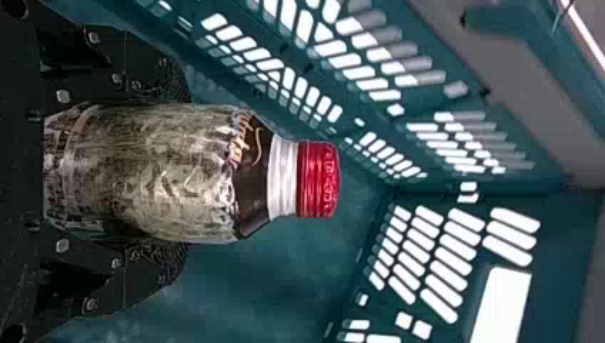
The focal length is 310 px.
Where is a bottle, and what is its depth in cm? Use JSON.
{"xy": [164, 172], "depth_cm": 13.0}
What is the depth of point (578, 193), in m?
0.22
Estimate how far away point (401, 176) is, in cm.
35.6
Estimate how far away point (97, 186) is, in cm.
13.6
